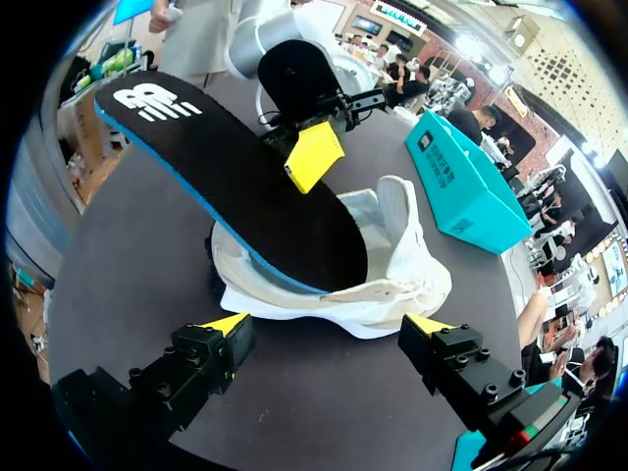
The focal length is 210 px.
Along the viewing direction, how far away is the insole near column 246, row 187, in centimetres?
8.8cm.
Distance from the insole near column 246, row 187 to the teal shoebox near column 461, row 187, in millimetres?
400mm.
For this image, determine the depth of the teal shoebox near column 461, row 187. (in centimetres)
33.8cm.
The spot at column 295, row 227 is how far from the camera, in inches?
4.5in.
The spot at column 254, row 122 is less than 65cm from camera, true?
Yes.
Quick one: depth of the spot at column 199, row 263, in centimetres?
19.9cm.
